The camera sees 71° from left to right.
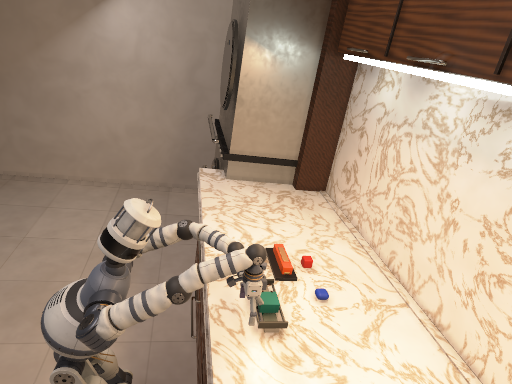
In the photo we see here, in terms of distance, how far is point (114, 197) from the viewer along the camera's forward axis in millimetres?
4172

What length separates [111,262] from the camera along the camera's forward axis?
49.83 inches

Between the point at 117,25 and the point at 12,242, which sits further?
the point at 117,25

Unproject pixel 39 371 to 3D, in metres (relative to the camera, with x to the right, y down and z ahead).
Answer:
(-1.256, 1.042, 2.079)

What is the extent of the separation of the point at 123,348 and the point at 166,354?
0.914ft

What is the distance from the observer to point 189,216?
4042mm

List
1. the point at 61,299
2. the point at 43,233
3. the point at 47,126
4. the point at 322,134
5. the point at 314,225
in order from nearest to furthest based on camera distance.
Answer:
the point at 61,299, the point at 314,225, the point at 322,134, the point at 43,233, the point at 47,126

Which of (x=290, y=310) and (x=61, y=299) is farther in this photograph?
(x=290, y=310)

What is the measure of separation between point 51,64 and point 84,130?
2.494ft

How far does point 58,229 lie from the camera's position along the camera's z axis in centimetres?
340.7

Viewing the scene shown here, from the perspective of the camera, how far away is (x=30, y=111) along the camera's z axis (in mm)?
4015

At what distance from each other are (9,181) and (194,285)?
4.04 metres

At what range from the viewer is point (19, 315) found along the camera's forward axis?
2420 mm

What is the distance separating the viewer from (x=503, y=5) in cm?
115.7

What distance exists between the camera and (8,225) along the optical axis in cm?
333.8

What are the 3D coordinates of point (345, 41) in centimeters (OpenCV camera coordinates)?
(57.5, -96.7, 230.3)

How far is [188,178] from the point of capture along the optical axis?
4.66 meters

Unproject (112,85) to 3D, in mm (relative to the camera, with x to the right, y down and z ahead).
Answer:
(-1619, -1202, 4043)

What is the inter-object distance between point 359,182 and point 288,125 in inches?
27.72

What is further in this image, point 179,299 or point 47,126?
point 47,126

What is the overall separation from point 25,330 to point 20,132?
265.5 centimetres

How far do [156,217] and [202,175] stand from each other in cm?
154.6

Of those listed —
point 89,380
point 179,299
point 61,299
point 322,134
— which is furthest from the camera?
point 322,134
